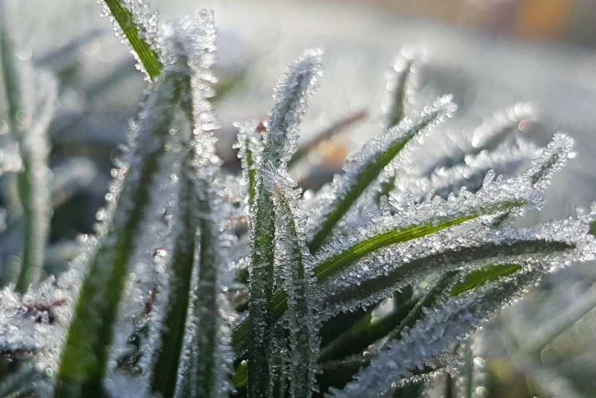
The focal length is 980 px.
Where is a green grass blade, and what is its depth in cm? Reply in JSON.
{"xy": [441, 263], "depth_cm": 11.8}
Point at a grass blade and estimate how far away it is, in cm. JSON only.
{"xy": [117, 246], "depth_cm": 10.3}
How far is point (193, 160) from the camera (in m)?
0.108
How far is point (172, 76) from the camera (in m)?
0.107
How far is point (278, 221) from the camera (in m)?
0.119
